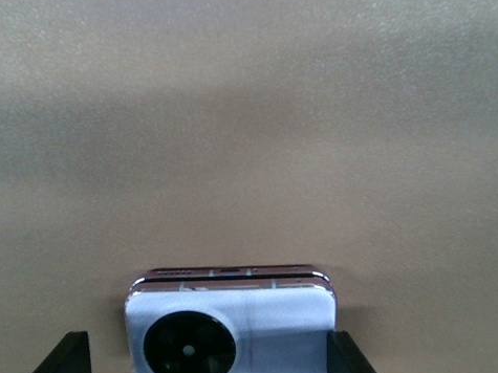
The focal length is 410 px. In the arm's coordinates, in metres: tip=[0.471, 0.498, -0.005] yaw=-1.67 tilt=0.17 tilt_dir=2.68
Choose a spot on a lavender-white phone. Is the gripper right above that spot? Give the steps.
Lavender-white phone: pixel (244, 356)
Spot straight below the gripper: (209, 336)
Gap right in the image ~ 0.015 m
Gap up in the image ~ 0.008 m, ignoring height (the point only appears below the landing spot because of the viewpoint)
Image right, in the arm's axes = (cos(yaw), sin(yaw)) = (cos(-1.67), sin(-1.67)) = (-0.099, -0.995)
Image up, in the arm's axes = (-sin(yaw), cos(yaw)) = (0.995, -0.099)
Move = gap right * image right + gap up * image up = 0.015 * (-0.099, -0.995) + 0.008 * (0.995, -0.099) = (0.006, -0.016) m
Goal = tip + move = (0.471, 0.498) + (0.006, -0.016) = (0.477, 0.482) m
Length of the move = sqrt(0.006**2 + (-0.016)**2) = 0.017 m
Lined up (within 0.02 m)? 0.017 < 0.02, so yes
